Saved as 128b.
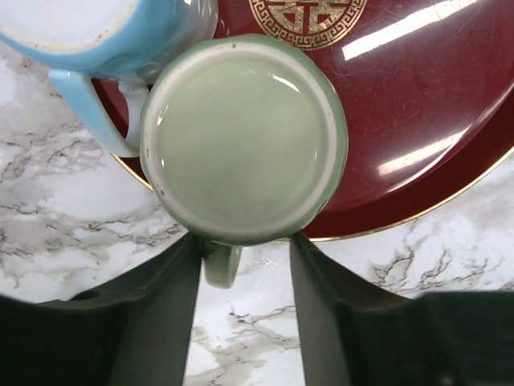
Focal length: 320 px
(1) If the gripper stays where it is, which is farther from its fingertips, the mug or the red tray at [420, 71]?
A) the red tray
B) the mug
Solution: A
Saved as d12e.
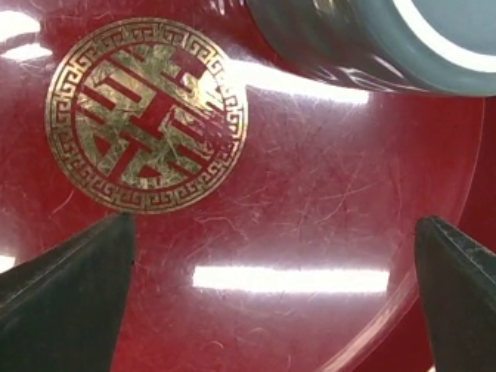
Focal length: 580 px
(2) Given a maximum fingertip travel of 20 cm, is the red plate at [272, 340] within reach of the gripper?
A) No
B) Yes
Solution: B
